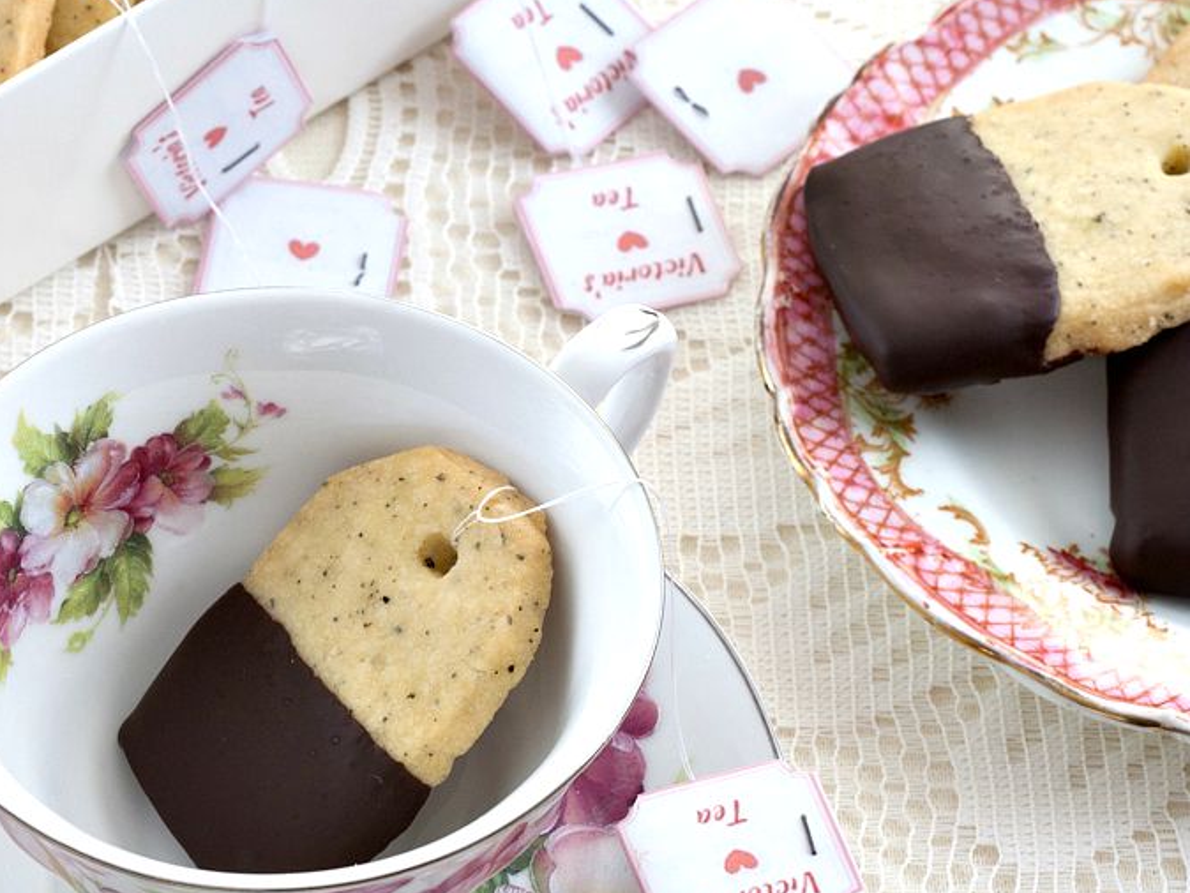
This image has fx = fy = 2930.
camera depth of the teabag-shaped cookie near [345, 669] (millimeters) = 370
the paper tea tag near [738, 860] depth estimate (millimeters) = 376
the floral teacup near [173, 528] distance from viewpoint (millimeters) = 391
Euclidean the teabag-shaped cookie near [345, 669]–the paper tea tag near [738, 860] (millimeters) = 57
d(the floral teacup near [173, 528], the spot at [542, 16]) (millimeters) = 144
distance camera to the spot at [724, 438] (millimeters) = 456
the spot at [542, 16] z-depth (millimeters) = 491
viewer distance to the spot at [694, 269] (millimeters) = 471
